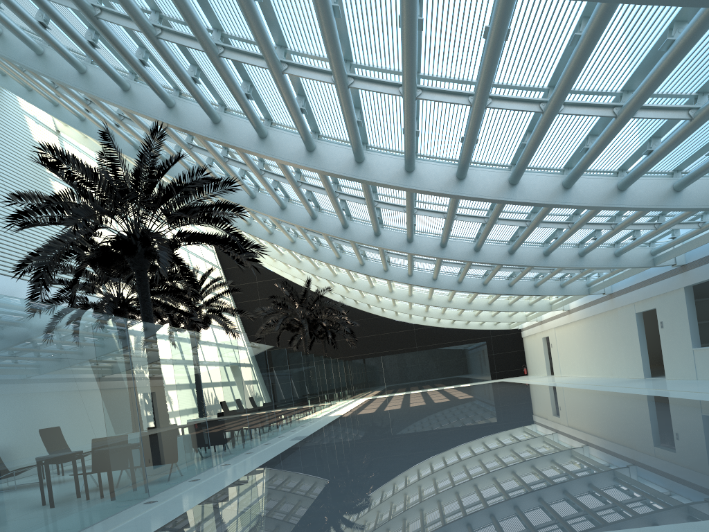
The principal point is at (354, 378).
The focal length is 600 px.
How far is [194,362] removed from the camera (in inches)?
448

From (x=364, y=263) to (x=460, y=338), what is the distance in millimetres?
19638

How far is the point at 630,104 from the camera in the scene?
7.59 meters

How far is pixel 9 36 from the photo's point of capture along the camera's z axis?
11.9m

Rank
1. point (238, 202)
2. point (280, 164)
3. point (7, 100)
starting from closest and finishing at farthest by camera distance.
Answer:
1. point (280, 164)
2. point (238, 202)
3. point (7, 100)

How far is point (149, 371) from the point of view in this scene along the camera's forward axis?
368 inches

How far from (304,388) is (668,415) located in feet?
46.8

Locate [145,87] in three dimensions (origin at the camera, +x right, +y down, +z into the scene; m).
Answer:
(-4.03, -5.61, 11.65)

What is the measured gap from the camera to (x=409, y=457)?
9628 mm

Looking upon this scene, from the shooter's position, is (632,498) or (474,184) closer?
(632,498)

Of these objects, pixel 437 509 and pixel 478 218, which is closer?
pixel 437 509

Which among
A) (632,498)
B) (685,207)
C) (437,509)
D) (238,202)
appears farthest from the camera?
(238,202)

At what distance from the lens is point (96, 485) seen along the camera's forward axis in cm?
742

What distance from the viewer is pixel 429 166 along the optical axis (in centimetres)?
1116

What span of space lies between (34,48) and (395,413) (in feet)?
47.1

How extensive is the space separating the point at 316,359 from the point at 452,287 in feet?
22.7

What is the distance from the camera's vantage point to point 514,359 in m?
41.4

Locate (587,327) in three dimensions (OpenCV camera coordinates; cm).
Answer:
(1020, -224, 2643)

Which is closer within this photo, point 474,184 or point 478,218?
point 474,184

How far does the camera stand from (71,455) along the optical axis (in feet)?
22.9

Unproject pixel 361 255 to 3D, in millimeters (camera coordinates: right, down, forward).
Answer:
(237, -4429, 21724)

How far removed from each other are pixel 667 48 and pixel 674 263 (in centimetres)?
1139

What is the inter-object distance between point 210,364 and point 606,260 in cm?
1126
